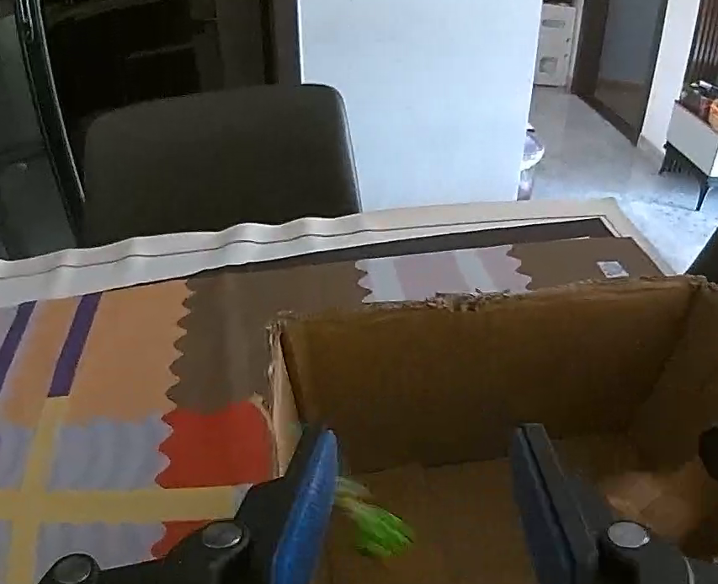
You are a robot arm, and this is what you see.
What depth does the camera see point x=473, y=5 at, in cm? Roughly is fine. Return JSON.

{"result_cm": 109}

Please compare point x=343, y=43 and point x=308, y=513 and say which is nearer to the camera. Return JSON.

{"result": "point x=308, y=513"}

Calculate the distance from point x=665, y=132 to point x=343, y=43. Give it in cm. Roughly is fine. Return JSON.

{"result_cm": 187}

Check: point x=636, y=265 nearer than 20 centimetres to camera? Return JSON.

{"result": false}

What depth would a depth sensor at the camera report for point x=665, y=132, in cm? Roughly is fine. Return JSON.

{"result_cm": 216}

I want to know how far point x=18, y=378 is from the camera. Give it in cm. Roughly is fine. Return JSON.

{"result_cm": 40}

